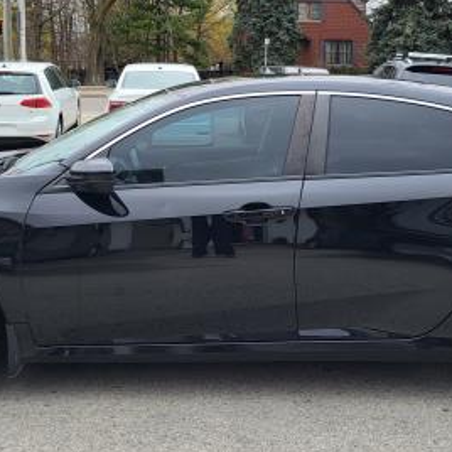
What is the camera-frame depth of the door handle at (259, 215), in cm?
332.0
